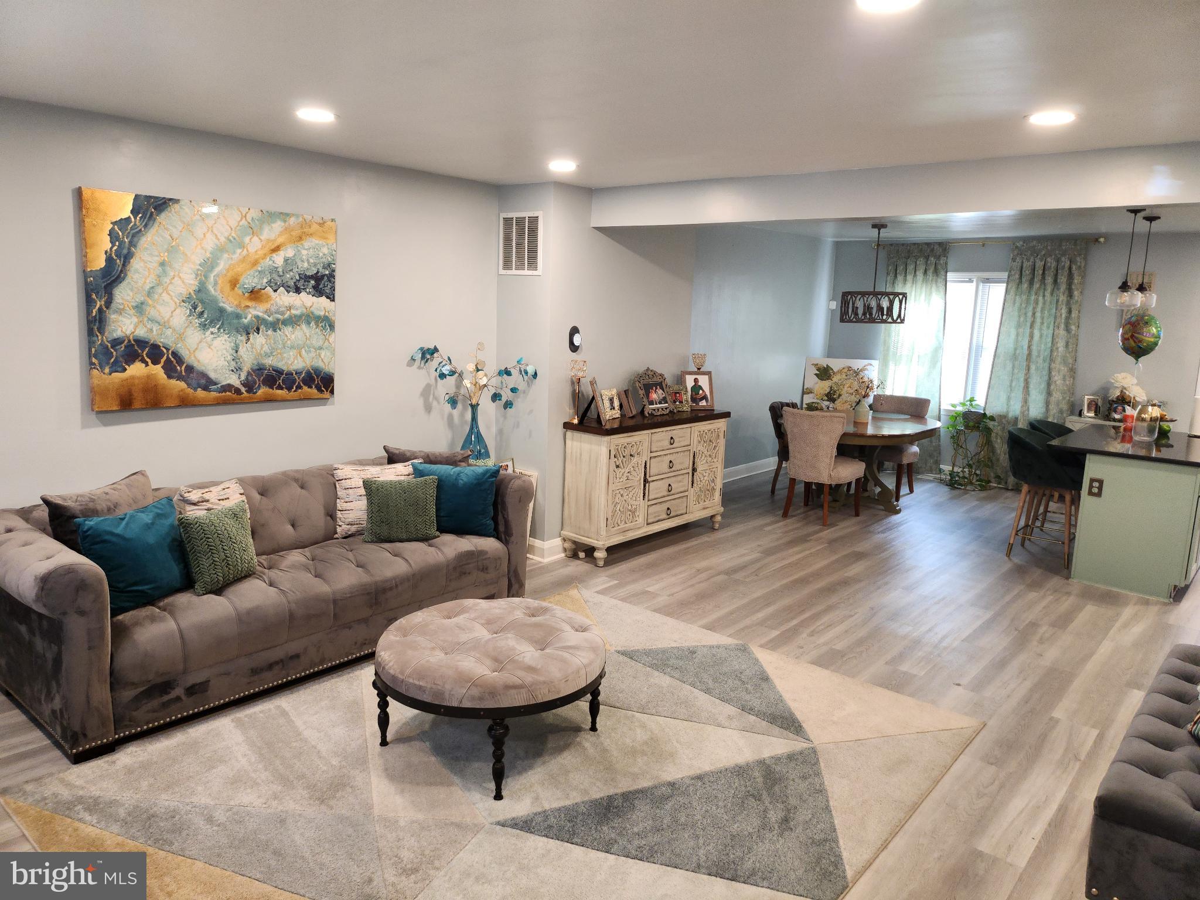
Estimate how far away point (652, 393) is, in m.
6.37
